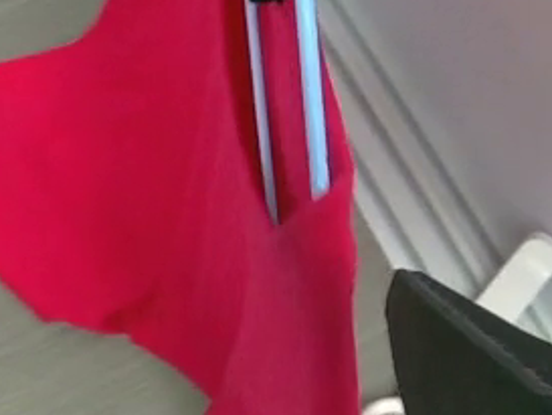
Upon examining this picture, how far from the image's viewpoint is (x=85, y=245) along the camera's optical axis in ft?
1.899

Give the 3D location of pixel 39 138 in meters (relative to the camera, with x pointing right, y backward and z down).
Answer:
(-0.185, -0.604, -0.054)

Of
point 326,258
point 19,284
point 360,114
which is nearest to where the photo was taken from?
point 326,258

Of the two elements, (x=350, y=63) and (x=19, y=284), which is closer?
(x=19, y=284)

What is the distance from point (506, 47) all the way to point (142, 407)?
0.351m

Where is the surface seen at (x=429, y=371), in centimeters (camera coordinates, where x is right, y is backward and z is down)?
(2.4, -12.9, 2.6)

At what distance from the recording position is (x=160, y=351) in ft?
1.853

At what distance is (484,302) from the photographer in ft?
1.938

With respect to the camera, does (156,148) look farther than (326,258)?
Yes

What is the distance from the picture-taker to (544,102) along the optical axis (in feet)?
1.748

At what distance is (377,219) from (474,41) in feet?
0.491

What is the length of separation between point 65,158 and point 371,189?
241 mm

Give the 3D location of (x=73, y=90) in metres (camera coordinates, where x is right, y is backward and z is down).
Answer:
(-0.161, -0.614, -0.093)

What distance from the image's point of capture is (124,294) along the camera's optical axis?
57.2 centimetres

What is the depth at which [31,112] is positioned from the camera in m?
0.610

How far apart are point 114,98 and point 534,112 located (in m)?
0.301

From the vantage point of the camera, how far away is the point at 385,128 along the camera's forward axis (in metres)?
0.666

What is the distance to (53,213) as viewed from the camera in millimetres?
586

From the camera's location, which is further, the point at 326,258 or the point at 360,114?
the point at 360,114

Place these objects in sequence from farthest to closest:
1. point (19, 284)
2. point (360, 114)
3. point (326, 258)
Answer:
point (360, 114), point (19, 284), point (326, 258)

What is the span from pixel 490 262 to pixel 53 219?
0.340 metres

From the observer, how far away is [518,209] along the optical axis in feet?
2.058

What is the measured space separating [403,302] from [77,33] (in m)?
0.556
